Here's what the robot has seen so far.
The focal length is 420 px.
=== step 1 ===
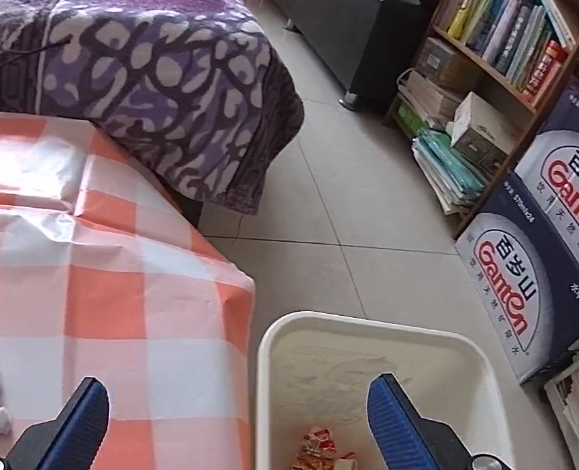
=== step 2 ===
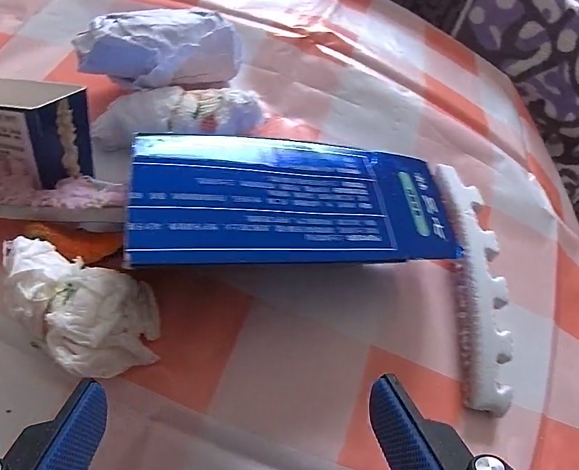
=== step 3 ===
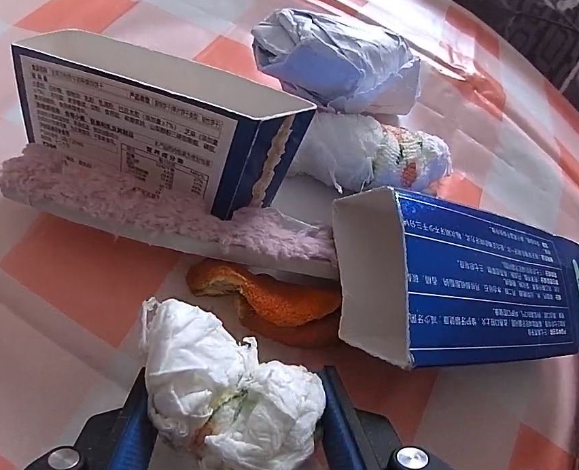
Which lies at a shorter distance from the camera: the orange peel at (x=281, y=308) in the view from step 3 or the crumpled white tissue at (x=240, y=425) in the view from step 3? crumpled white tissue
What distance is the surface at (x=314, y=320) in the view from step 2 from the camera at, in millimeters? 180
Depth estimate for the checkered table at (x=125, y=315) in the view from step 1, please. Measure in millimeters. 265
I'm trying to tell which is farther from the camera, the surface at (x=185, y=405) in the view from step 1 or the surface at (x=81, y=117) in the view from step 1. surface at (x=81, y=117) in the view from step 1
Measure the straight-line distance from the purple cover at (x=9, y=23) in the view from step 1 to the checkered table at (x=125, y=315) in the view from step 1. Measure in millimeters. 396
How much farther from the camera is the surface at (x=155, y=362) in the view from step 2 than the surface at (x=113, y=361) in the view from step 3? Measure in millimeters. 28
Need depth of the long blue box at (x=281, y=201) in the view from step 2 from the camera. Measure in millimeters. 151
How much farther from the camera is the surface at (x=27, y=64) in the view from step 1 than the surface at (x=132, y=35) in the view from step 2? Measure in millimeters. 207
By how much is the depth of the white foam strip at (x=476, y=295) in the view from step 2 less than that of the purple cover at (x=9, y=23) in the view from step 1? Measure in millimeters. 178
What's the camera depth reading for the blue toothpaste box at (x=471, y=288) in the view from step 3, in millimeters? 119
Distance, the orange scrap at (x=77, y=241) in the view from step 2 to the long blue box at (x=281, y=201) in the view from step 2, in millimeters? 84
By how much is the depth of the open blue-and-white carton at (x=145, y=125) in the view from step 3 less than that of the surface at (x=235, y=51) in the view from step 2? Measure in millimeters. 97
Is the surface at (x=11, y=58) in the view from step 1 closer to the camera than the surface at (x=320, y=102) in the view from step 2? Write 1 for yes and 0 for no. 0
